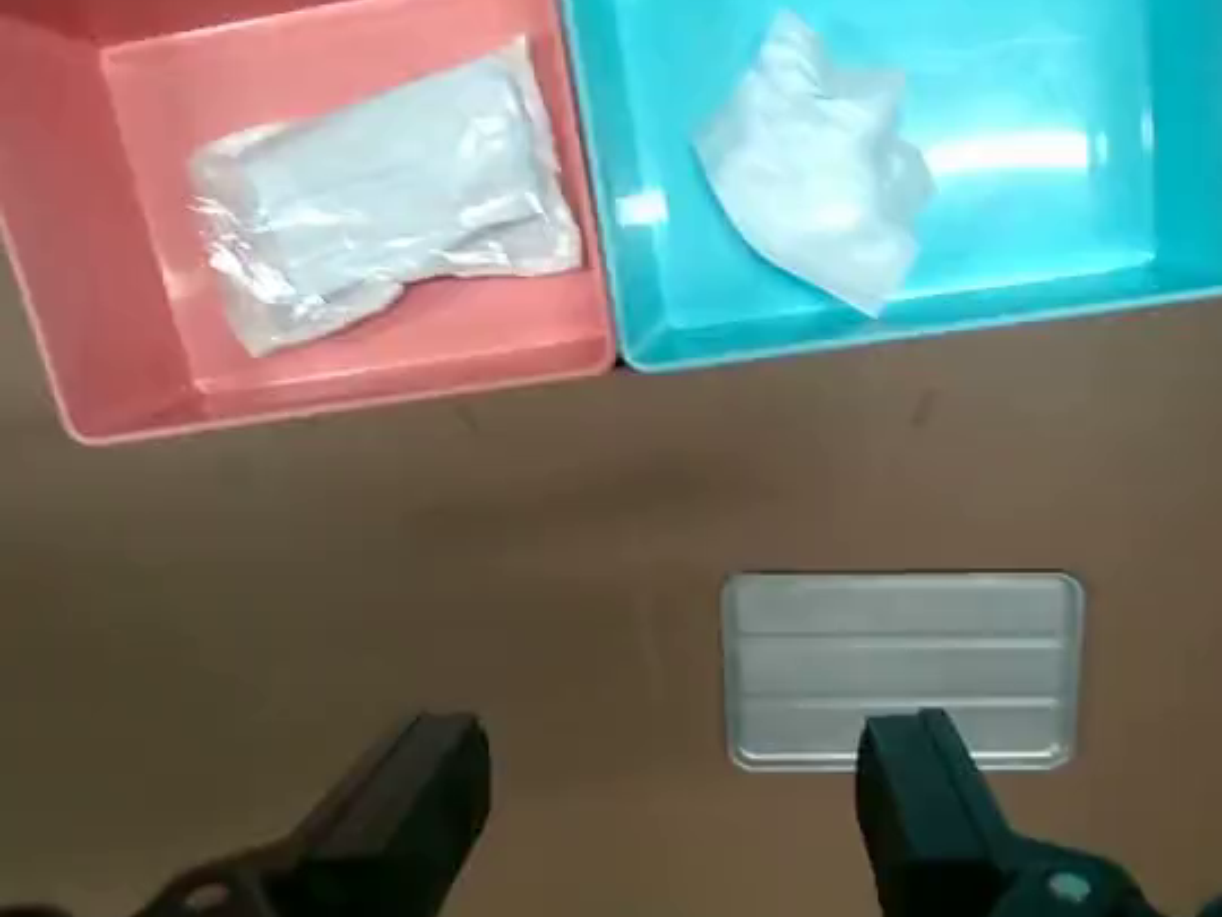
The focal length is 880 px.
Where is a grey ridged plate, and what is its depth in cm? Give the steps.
Position in the image: (901, 666)
Opposite edges: (723, 672), (1080, 672)
Size in pixels = 1080 − 723 = 357 px
Real size ≈ 24.1 cm
Depth = focal length × real size / size in pixels = 880 × 24.1 / 357 = 59.4 cm
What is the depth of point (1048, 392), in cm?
54.3
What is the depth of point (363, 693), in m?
0.626
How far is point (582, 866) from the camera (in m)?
0.651
